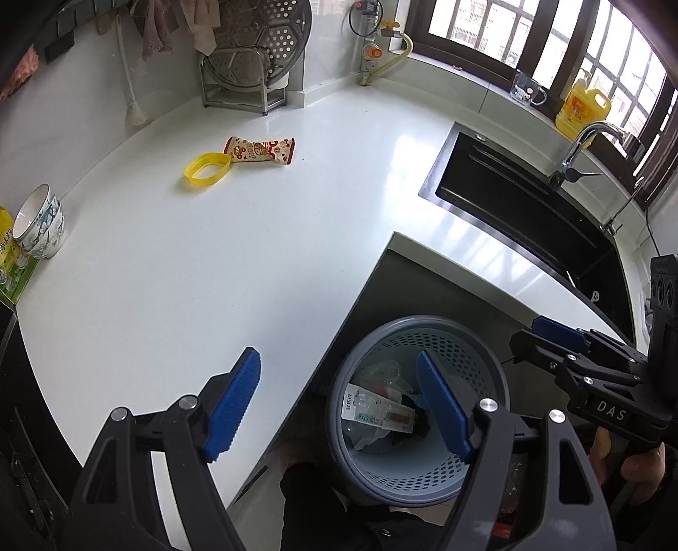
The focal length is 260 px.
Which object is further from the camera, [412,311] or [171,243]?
[412,311]

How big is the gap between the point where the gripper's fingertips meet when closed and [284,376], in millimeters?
121

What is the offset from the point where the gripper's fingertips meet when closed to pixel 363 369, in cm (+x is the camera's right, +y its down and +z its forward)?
(4.6, 12.7, 34.5)

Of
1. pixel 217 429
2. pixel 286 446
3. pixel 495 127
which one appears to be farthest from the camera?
pixel 286 446

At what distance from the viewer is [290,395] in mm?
220

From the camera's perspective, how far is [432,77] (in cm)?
55.0

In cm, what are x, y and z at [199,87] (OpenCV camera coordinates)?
(-36.0, -50.8, 45.4)

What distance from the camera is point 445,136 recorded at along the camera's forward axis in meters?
0.515

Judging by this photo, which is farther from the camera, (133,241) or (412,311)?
(412,311)

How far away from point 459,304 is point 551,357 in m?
0.303

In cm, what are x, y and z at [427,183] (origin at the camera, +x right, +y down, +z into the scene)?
(14.9, -17.0, 39.7)

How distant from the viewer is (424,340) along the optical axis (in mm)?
391

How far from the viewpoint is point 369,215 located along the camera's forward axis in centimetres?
34.1

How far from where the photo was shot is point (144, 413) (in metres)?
0.185

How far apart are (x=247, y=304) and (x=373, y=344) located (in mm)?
158

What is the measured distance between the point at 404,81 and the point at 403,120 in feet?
0.793

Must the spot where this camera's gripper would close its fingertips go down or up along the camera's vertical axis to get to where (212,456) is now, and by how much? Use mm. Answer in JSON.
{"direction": "down", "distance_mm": 18}

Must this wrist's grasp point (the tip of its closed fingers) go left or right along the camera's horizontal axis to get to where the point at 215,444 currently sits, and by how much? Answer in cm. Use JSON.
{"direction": "left", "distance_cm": 3.8}

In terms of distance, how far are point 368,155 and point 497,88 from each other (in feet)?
1.928

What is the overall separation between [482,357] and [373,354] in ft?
0.581

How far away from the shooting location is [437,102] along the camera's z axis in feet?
1.977

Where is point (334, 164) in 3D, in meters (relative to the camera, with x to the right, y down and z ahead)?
(-0.008, -0.196, 0.393)

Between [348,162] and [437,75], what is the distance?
51.3 cm

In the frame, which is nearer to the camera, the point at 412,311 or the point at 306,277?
the point at 306,277

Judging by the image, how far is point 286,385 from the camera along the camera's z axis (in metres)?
0.225

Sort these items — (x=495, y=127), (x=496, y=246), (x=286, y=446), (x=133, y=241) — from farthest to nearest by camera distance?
1. (x=286, y=446)
2. (x=495, y=127)
3. (x=496, y=246)
4. (x=133, y=241)

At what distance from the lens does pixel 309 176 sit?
370 mm
